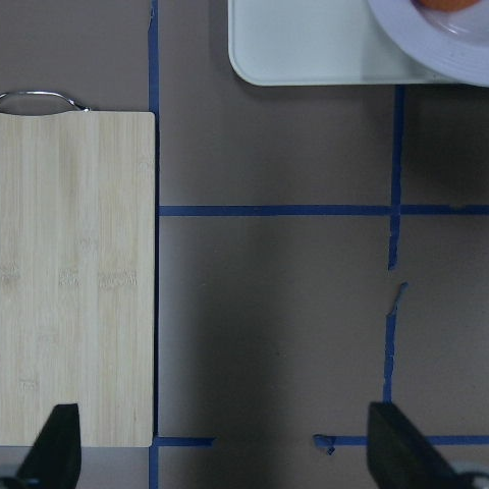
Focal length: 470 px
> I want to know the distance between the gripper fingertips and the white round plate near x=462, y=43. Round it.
17in.
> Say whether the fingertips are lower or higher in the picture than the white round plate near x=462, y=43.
Lower.
